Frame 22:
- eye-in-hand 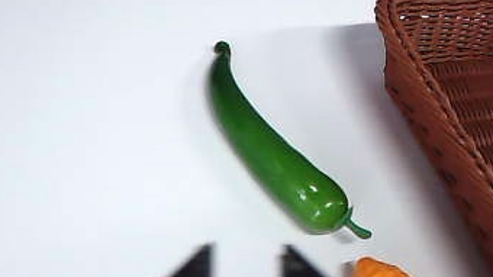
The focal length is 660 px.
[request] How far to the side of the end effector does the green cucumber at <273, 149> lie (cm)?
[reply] Right: 1.6 cm
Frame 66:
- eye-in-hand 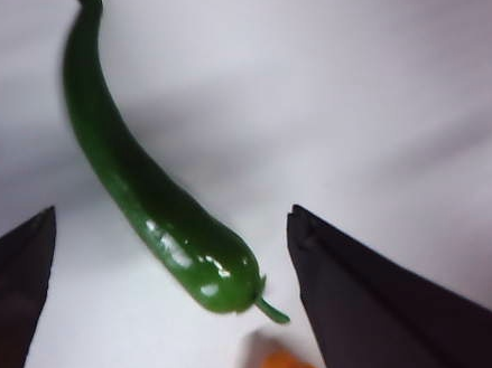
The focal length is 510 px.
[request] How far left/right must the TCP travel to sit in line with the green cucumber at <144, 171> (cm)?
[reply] Left: 1.2 cm
